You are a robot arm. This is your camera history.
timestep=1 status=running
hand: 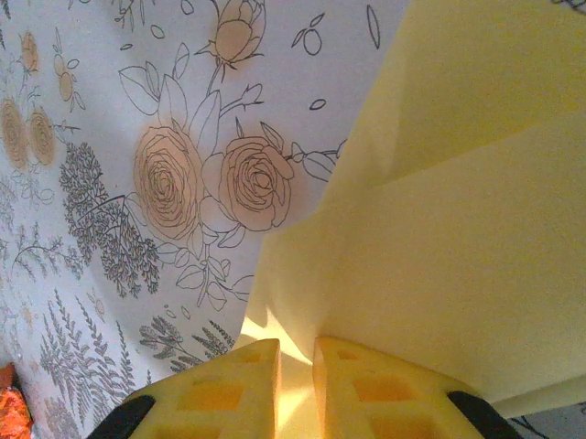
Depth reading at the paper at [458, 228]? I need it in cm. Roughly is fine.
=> 7 centimetres.
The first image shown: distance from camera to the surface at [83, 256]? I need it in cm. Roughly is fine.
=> 17 centimetres.
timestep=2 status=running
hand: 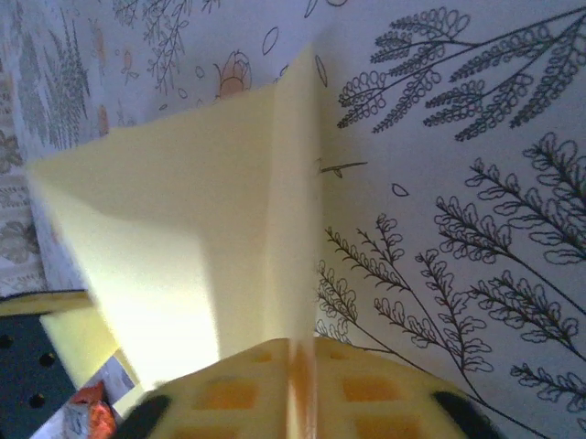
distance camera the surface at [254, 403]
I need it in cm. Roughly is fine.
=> 6 centimetres.
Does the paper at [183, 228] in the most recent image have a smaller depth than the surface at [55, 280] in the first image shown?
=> Yes.
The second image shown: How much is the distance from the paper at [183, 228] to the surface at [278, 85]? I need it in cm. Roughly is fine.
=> 6 centimetres.
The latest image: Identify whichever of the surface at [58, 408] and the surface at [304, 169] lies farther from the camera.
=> The surface at [58, 408].
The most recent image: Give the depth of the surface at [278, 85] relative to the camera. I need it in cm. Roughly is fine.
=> 10 centimetres.
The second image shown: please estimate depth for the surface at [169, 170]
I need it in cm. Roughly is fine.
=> 12 centimetres.
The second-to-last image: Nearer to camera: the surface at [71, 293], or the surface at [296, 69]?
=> The surface at [296, 69].
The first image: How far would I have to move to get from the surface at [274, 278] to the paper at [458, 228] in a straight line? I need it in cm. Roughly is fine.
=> 5 centimetres.
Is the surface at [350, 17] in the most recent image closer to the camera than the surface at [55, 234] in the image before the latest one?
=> Yes.
